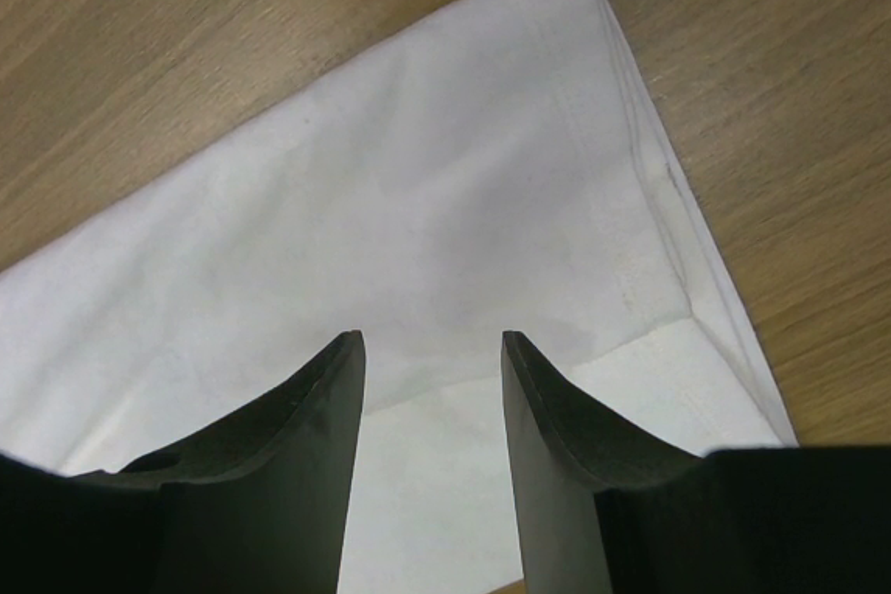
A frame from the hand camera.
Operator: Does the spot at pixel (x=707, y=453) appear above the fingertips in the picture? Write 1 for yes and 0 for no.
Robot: 0
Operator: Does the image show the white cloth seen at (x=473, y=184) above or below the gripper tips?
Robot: above
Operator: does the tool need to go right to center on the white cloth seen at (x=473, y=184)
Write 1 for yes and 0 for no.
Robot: 1
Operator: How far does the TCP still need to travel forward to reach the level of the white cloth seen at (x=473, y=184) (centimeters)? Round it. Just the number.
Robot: 6
